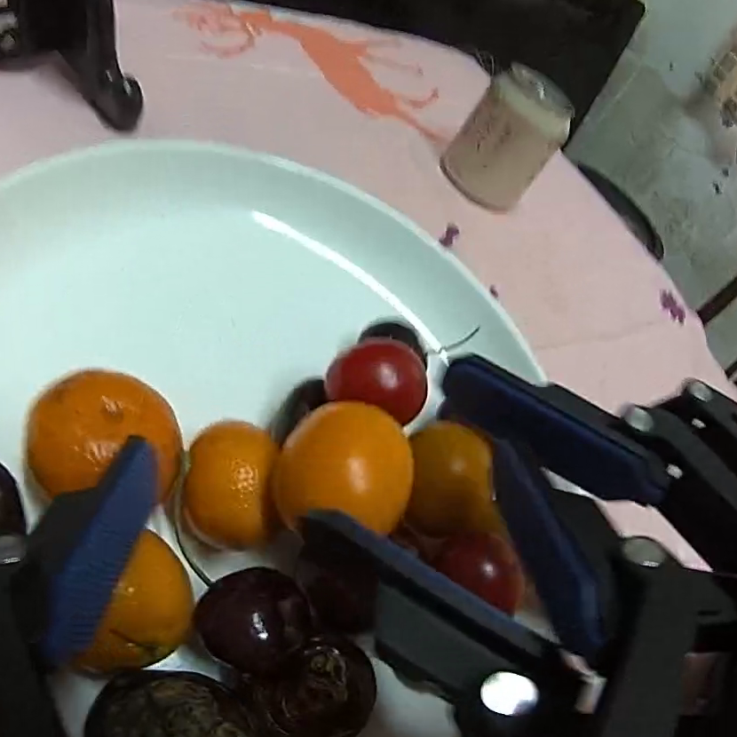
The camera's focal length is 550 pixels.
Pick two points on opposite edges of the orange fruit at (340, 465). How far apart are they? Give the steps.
Real span: about 3.5 cm
Edge pixels: (276, 460), (412, 471)
Apparent span = sqrt((412 - 276)^2 + (471 - 460)^2) = 136 px
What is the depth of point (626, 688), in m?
0.046
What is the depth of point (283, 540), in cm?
16.3
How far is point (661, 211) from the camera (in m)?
1.306
